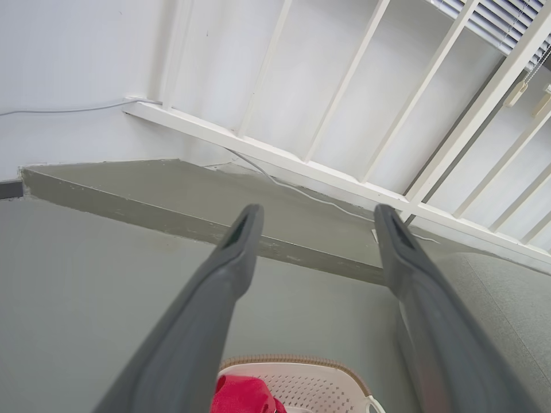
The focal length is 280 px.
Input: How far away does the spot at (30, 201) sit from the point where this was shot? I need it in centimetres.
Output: 68.7
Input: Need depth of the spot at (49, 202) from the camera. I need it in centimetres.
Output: 70.3
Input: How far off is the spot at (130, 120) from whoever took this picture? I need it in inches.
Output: 28.9
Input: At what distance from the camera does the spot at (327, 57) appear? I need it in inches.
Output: 33.6
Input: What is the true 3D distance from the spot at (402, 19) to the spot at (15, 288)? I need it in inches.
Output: 44.4
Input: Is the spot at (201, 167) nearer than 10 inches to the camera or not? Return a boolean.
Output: false
